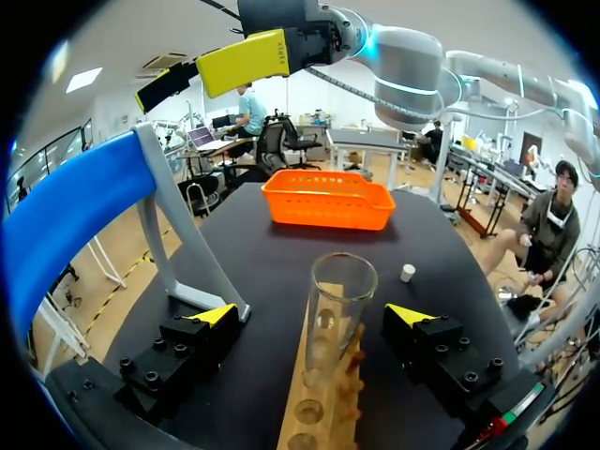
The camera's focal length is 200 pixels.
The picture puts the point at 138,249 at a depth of one hundred fifty-four centimetres.
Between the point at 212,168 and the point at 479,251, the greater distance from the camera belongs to the point at 212,168.
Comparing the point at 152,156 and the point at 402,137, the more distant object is the point at 402,137.
